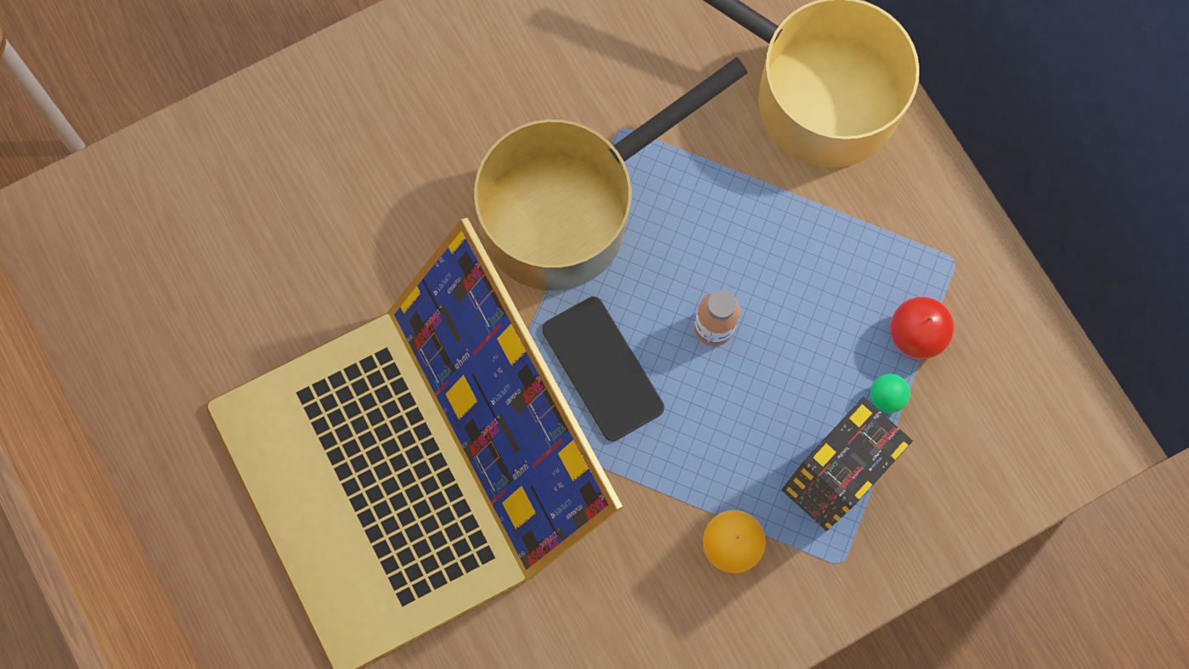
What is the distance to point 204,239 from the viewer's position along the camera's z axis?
185.7 cm

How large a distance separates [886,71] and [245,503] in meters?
0.882

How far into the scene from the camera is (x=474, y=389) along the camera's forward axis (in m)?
1.733

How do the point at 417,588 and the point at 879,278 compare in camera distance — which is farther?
the point at 879,278

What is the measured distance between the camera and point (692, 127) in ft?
6.252

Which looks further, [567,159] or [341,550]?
[567,159]

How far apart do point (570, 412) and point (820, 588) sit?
1.191 ft

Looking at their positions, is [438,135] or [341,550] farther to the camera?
[438,135]

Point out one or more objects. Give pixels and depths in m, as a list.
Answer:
- box (846, 463): 1.639 m
- laptop (414, 461): 1.784 m

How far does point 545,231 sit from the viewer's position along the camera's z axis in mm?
1863

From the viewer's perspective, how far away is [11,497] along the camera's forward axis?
135.0cm

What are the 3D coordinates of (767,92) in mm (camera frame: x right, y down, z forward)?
(193, -270, 1842)

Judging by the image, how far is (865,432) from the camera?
164.8 cm

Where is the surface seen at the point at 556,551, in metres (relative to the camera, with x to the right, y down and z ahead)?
(-0.039, 0.223, 1.696)

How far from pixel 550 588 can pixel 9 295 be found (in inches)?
26.35

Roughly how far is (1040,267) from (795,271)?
0.280 meters

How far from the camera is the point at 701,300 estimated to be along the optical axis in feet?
5.846

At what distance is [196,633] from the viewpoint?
1.744m
